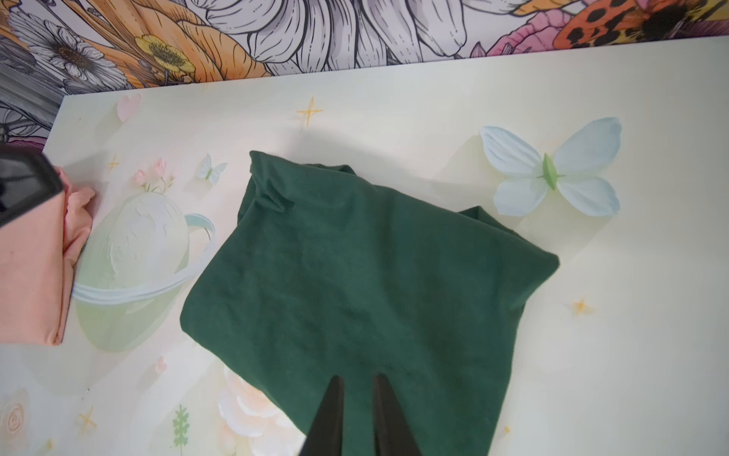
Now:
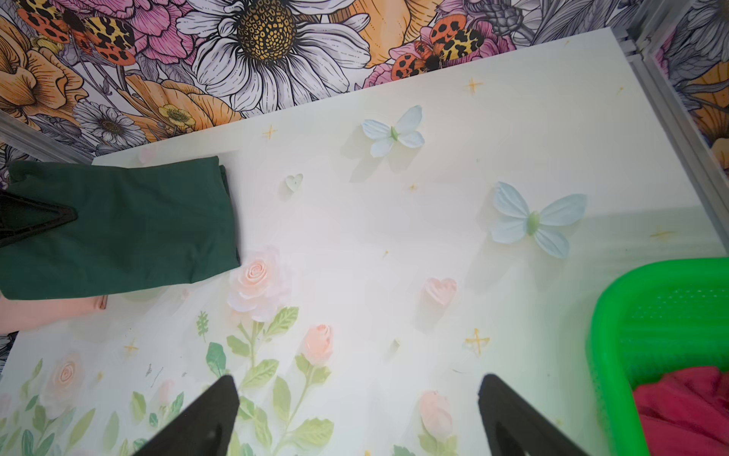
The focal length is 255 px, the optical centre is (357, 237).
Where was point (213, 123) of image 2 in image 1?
[222, 75]
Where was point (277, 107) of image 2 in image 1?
[325, 66]
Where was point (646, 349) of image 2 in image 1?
out of view
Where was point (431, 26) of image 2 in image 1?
out of view
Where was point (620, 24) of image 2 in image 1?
out of view
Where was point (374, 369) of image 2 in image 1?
out of view
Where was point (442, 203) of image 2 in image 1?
[646, 366]
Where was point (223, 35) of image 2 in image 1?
out of view
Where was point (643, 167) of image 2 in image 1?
out of view
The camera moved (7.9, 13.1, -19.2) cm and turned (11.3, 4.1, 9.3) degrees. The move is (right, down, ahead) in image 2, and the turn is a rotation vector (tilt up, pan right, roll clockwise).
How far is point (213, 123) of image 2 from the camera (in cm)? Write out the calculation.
In image 1: (222, 75)
Lens distortion: small, but non-square pixels can throw off triangulation
Depth ≈ 57.7 cm
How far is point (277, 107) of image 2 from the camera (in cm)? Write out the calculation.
In image 1: (325, 66)
Lens distortion: small, but non-square pixels can throw off triangulation
Depth ≈ 54.8 cm
